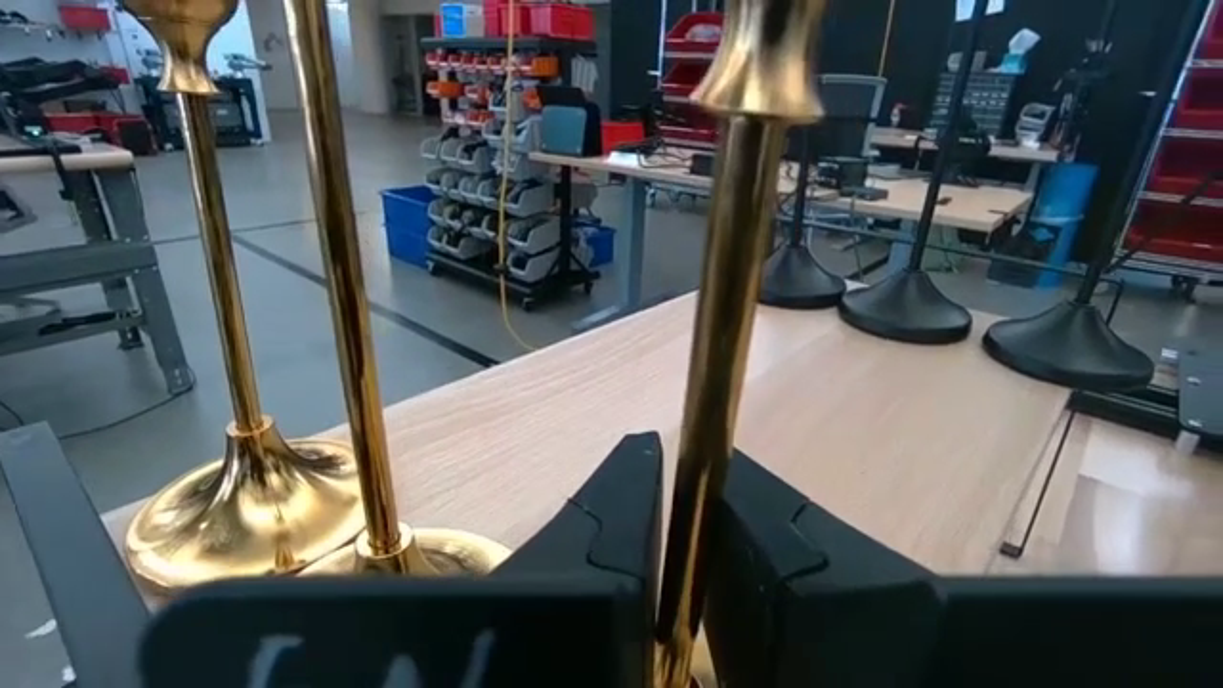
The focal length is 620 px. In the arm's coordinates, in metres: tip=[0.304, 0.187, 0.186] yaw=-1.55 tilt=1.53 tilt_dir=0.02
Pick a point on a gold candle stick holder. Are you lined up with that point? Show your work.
Gold candle stick holder: pixel (260, 513)
Going straight down, the gripper lands at: (651, 680)
Gap right in the image ≈ -0.097 m
Gap up in the image ≈ 0.033 m
Image right, in the arm's axes = (cos(yaw), sin(yaw)) = (cos(-1.55), sin(-1.55)) = (0.021, -1.000)
Image up, in the arm's axes = (-sin(yaw), cos(yaw)) = (1.000, 0.021)
Move = gap right × image right + gap up × image up = -0.097 × (0.021, -1.000) + 0.033 × (1.000, 0.021) = (0.031, 0.098) m
New position = tip + move = (0.304, 0.187) + (0.031, 0.098) = (0.335, 0.285) m
Length of the move = √(0.031² + 0.098²) = 0.103 m
Lined up (within 0.02 m)? 0.103 ≥ 0.02, so no
